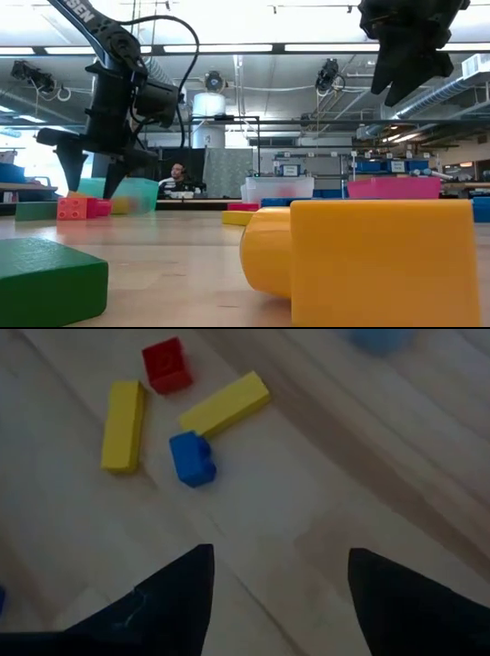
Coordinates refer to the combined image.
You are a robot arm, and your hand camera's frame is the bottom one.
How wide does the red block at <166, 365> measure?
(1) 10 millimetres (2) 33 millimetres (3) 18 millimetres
2
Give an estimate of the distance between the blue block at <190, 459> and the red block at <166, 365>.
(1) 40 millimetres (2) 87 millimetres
2
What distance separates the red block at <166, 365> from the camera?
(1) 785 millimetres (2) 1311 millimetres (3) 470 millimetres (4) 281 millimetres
4
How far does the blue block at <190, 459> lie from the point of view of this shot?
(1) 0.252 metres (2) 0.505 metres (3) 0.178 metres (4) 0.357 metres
1
